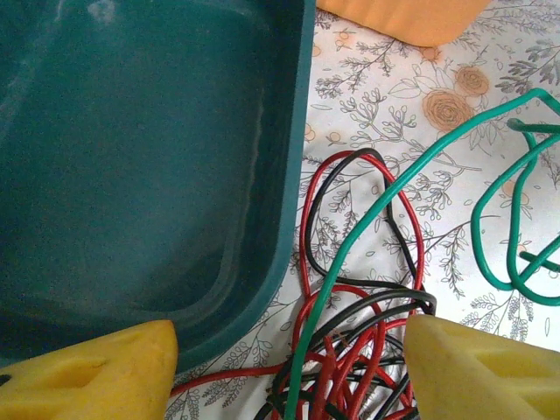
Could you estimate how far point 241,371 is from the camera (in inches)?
6.05

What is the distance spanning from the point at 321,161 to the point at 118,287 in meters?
0.128

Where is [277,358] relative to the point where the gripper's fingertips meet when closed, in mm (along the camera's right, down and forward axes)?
(-4, 36, 67)

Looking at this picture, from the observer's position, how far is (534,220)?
0.215 meters

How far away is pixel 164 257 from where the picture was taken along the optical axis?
167 millimetres

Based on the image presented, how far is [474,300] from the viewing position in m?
0.189

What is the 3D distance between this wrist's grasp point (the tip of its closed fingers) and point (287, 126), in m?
0.078

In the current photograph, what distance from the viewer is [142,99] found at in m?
0.196

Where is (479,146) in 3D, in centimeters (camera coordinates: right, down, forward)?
(13.4, -4.4, 23.0)

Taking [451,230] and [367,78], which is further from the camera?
[367,78]

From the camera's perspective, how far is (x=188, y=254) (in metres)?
0.169

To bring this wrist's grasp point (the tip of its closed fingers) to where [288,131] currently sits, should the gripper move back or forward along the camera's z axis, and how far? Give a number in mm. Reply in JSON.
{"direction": "forward", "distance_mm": 37}

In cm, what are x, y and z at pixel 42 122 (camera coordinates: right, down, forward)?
(-12.9, -4.8, 18.1)

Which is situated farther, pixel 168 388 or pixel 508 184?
pixel 508 184

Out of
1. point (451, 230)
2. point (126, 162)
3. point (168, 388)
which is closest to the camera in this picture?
point (168, 388)

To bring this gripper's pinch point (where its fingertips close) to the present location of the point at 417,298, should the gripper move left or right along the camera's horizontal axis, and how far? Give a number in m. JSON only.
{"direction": "right", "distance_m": 0.060}

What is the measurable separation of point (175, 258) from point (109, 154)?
0.068 m

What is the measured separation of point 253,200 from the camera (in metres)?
0.182

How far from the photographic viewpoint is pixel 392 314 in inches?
5.78

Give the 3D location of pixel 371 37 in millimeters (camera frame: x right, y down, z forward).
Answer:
(66, -129, 251)

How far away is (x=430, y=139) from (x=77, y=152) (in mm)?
212

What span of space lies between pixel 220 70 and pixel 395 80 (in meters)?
0.121

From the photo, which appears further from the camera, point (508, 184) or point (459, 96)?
point (459, 96)

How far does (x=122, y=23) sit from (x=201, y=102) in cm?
7.7

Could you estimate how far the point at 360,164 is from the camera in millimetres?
208

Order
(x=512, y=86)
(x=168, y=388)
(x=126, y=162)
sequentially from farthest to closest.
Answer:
(x=512, y=86), (x=126, y=162), (x=168, y=388)

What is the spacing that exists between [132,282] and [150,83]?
11.7 cm
